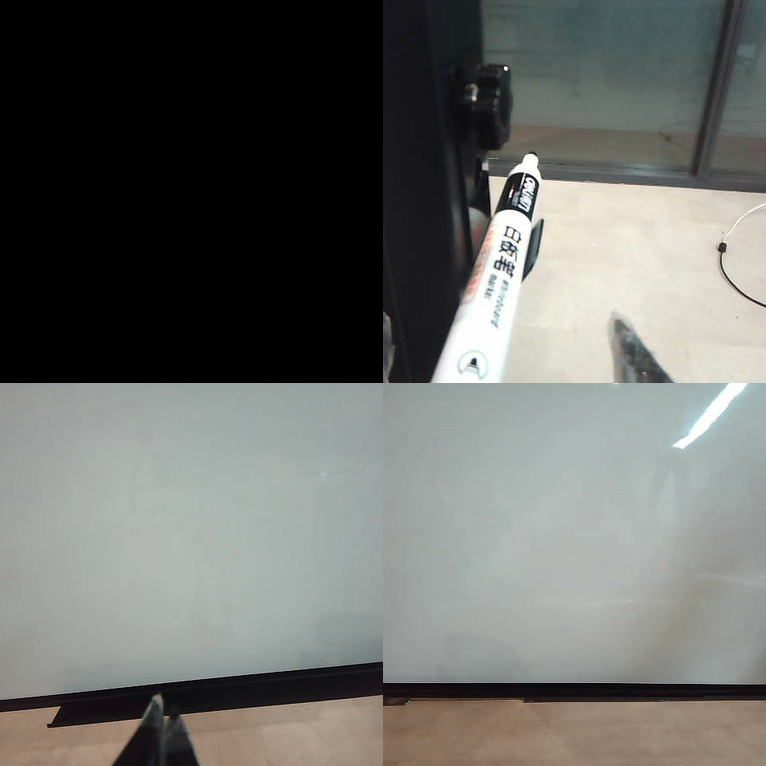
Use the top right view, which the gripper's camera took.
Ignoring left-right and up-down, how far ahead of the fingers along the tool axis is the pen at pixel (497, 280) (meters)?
about 0.012 meters

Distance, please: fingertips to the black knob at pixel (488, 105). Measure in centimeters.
about 5.3 centimeters

